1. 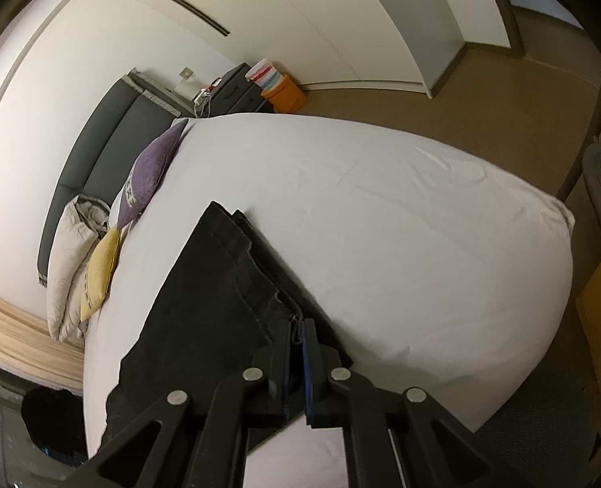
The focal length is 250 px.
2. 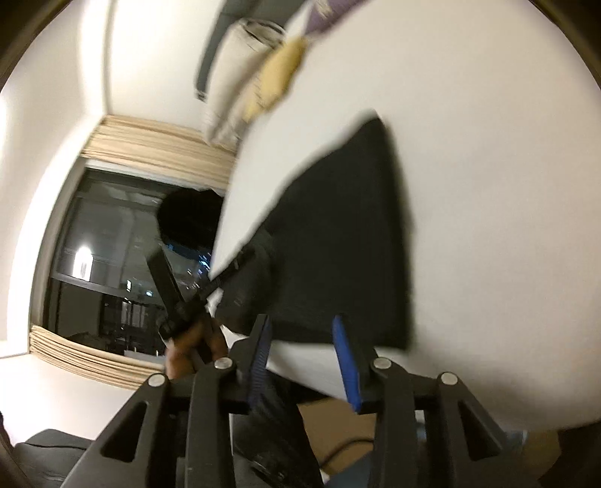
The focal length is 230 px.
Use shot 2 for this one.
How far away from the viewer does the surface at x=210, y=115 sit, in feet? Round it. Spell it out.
five feet

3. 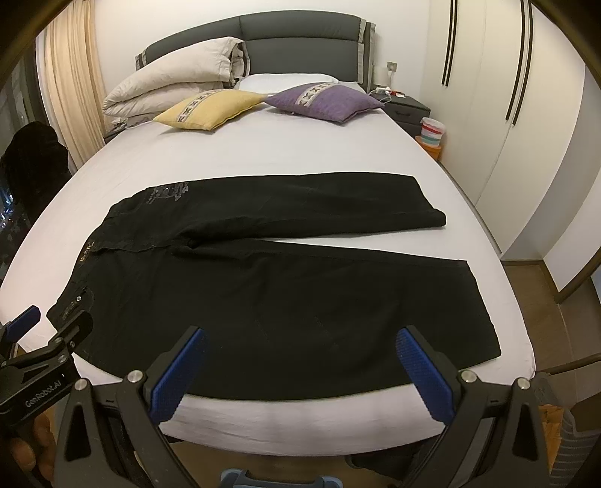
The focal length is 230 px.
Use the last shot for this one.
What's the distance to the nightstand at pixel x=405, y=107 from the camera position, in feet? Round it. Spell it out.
five feet

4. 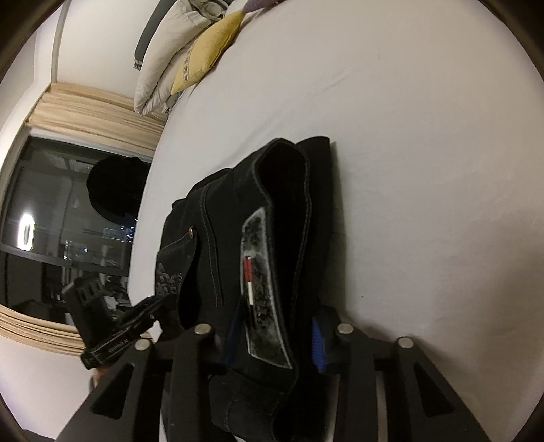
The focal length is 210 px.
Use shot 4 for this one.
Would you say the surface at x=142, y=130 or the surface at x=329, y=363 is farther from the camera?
the surface at x=142, y=130

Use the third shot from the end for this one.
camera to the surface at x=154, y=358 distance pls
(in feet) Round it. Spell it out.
nine feet

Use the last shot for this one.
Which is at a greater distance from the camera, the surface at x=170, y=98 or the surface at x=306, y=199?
the surface at x=170, y=98

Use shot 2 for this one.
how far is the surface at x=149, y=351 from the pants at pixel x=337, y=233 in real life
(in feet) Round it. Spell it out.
twelve feet

